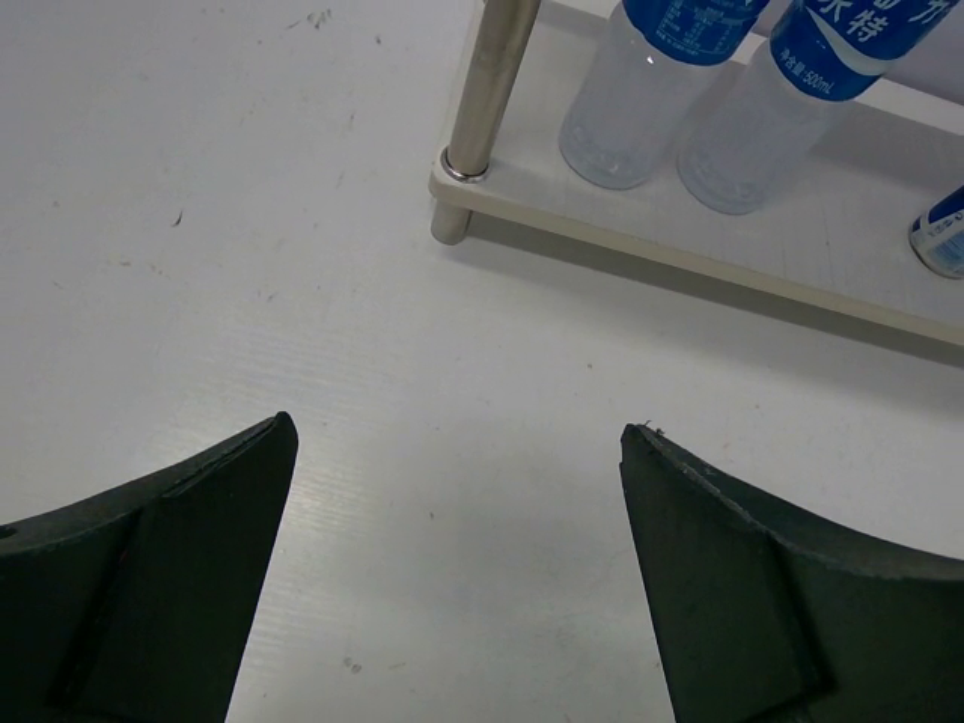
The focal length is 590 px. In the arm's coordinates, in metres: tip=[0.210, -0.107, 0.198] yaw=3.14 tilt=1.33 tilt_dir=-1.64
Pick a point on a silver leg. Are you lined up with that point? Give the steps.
Silver leg: pixel (506, 23)
Going straight down, the gripper lands at: (380, 543)
Gap right in the picture: about 0.022 m
Gap up in the picture: about 0.201 m
Picture right, in the arm's axes = (cos(yaw), sin(yaw)) = (cos(3.14), sin(3.14)) = (-1.000, 0.002)
Picture up, in the arm's axes = (-sin(yaw), cos(yaw)) = (-0.002, -1.000)
Move = gap right * picture right + gap up * picture up = 0.022 * (-1.000, 0.002) + 0.201 * (-0.002, -1.000) = (-0.022, -0.201) m
New position = tip + move = (0.210, -0.107) + (-0.022, -0.201) = (0.188, -0.308) m
Length of the move = sqrt((-0.022)^2 + (-0.201)^2) = 0.202 m
Lined up (within 0.02 m)? 0.202 >= 0.02, so no
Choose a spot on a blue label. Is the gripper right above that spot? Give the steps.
Blue label: pixel (832, 45)
Going straight down, the gripper lands at: (380, 543)
Gap right in the picture: about 0.176 m
Gap up in the picture: about 0.209 m
Picture right, in the arm's axes = (cos(yaw), sin(yaw)) = (cos(3.14), sin(3.14)) = (-1.000, 0.002)
Picture up, in the arm's axes = (-sin(yaw), cos(yaw)) = (-0.002, -1.000)
Move = gap right * picture right + gap up * picture up = 0.176 * (-1.000, 0.002) + 0.209 * (-0.002, -1.000) = (-0.176, -0.209) m
New position = tip + move = (0.210, -0.107) + (-0.176, -0.209) = (0.034, -0.316) m
Length of the move = sqrt((-0.176)^2 + (-0.209)^2) = 0.273 m
Lined up (within 0.02 m)? 0.273 >= 0.02, so no
